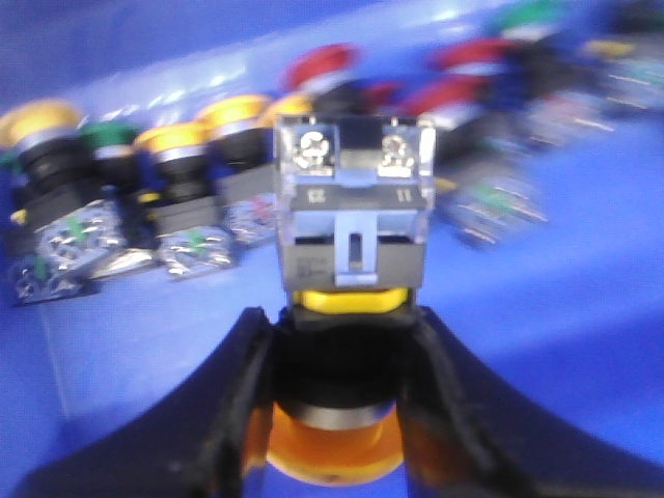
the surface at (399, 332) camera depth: 107 mm
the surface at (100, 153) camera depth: 255 mm
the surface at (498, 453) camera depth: 64 mm
